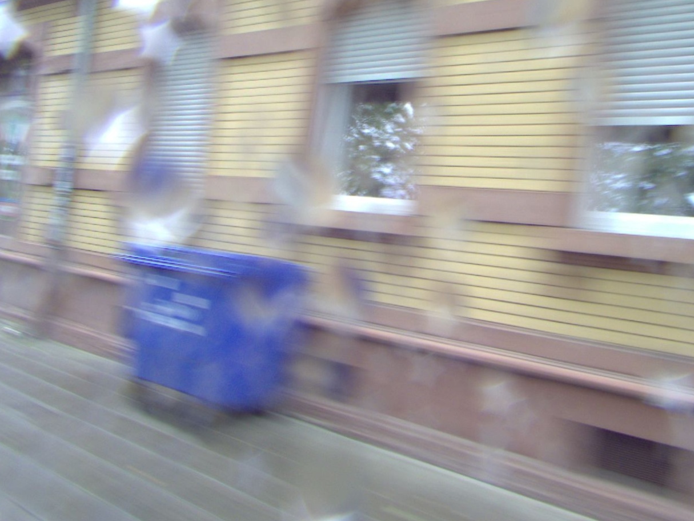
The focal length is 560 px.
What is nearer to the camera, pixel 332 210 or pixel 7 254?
pixel 332 210

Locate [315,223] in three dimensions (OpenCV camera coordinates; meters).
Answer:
(-0.26, -0.31, 4.91)

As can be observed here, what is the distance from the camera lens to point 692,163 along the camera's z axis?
706 centimetres

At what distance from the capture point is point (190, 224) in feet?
19.3

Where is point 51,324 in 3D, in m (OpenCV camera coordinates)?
(-3.53, 0.74, 7.17)

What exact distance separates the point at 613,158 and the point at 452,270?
1.39 m

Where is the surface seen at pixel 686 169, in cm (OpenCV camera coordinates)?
(453, -117, 713)

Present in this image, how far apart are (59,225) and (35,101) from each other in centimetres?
182

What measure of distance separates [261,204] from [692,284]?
3622mm

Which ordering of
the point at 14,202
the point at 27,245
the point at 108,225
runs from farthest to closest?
1. the point at 14,202
2. the point at 27,245
3. the point at 108,225

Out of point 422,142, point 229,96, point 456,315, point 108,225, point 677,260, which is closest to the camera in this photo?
point 677,260

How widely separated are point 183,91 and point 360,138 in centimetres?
227

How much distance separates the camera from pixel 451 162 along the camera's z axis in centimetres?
429

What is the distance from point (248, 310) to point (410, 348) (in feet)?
4.07

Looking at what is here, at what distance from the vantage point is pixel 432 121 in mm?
4417

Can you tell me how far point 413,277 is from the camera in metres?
4.40

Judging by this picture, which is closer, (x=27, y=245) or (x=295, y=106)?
(x=295, y=106)

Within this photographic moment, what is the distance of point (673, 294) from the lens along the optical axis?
3320mm

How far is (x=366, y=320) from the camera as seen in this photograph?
4580mm

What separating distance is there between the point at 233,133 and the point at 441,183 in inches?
95.6

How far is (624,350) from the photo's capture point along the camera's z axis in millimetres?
3408

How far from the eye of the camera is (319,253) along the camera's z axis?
195 inches

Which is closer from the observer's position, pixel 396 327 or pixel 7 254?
pixel 396 327
